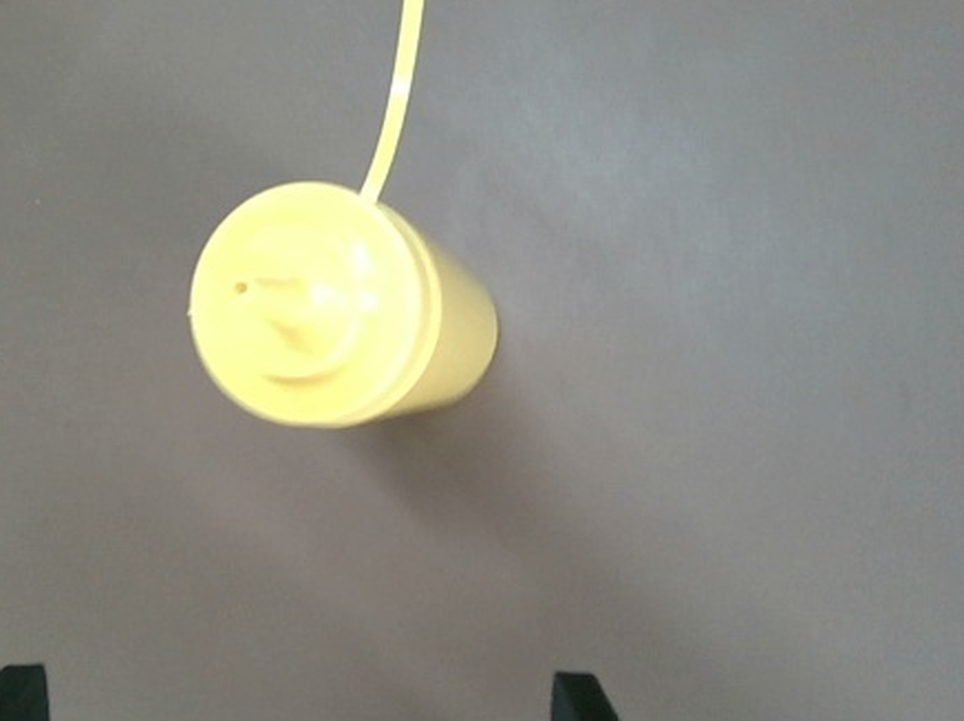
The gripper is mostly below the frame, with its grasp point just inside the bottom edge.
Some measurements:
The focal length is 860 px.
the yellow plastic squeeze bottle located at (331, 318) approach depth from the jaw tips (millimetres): 47
